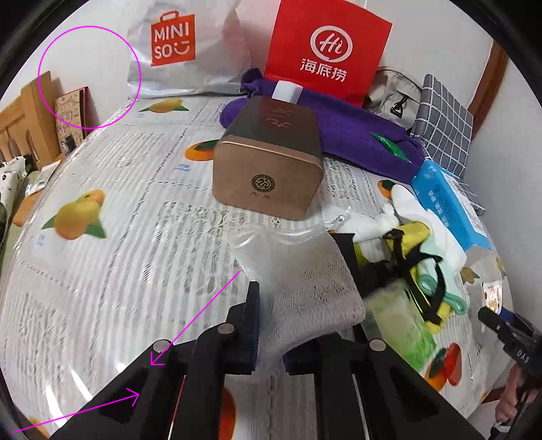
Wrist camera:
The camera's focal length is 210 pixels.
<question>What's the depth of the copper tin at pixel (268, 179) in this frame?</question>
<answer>15 cm</answer>
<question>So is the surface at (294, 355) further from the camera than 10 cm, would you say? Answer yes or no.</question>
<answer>no</answer>
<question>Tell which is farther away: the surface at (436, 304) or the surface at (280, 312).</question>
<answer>the surface at (436, 304)</answer>
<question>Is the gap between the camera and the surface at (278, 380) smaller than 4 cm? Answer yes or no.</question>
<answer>no</answer>
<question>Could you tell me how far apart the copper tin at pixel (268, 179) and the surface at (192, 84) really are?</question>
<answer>29 cm</answer>
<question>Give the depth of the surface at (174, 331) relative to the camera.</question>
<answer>11 cm</answer>
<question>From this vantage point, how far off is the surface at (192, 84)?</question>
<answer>28 cm</answer>
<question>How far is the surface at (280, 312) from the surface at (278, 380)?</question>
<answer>6 cm</answer>
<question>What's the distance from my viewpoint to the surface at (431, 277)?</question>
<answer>12 cm</answer>
